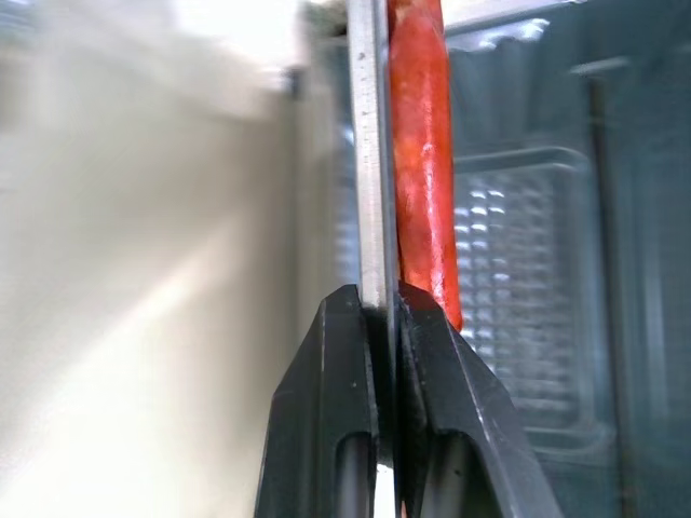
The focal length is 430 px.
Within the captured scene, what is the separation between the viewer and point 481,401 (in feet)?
0.199

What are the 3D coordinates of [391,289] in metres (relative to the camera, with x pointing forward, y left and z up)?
(0.075, -0.009, -0.006)

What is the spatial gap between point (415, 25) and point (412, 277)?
2.28 inches

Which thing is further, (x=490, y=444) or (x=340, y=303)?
(x=340, y=303)

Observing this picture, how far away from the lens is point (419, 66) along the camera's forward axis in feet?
0.317

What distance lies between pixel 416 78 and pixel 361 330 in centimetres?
6.1

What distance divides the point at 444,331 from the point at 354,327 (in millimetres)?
15

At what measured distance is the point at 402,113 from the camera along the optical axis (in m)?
0.097

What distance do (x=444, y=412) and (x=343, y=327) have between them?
21mm

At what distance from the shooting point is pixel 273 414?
6.1cm

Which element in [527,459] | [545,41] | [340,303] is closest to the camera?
[527,459]

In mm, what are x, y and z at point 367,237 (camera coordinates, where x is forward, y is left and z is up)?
(75, -5, 4)

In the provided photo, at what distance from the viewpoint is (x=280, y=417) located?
60mm

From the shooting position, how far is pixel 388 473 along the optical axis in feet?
0.230

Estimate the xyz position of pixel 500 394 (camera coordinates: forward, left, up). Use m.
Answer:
(0.063, -0.024, -0.020)

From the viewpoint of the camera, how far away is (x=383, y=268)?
7.5cm

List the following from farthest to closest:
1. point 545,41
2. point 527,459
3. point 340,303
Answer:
point 545,41
point 340,303
point 527,459

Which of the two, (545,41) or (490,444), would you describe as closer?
(490,444)

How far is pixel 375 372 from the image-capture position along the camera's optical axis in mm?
74

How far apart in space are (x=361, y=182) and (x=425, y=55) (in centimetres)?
4.2

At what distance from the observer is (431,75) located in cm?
9.7
